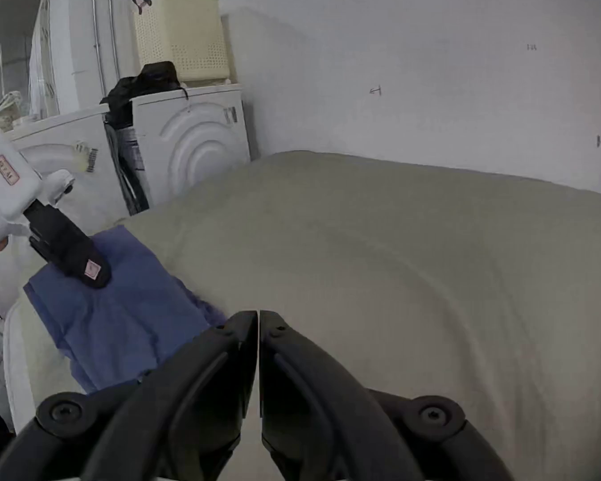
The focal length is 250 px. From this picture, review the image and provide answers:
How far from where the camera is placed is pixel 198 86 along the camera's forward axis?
89.1 centimetres

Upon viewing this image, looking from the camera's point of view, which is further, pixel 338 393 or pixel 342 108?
pixel 342 108

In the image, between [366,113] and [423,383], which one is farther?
[366,113]

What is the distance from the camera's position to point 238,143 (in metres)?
1.044

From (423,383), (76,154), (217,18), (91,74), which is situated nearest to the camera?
(423,383)

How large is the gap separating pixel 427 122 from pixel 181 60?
39.21 inches

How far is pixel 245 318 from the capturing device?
10.5 cm

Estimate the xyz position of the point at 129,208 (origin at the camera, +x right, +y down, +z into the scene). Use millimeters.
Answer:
(-550, -91, 688)

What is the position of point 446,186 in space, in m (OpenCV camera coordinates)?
(0.403, -0.130, 0.615)

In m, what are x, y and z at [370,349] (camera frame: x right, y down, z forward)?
(0.074, 0.112, 0.245)

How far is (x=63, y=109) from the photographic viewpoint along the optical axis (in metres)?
1.152

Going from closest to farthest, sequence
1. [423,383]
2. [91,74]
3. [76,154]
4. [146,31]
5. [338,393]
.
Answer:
[338,393] < [423,383] < [76,154] < [146,31] < [91,74]

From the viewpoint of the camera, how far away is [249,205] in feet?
1.905

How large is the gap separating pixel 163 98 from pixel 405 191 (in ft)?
2.620

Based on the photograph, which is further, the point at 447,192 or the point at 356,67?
the point at 356,67

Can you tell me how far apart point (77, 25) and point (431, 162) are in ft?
6.692

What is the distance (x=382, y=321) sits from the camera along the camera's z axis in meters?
0.274

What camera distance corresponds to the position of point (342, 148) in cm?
103.2

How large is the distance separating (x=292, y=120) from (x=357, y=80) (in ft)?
1.179

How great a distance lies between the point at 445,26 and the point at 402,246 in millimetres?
829

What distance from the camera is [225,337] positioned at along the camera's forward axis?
8.4cm

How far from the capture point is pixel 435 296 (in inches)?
11.46

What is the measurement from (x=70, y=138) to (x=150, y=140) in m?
0.269
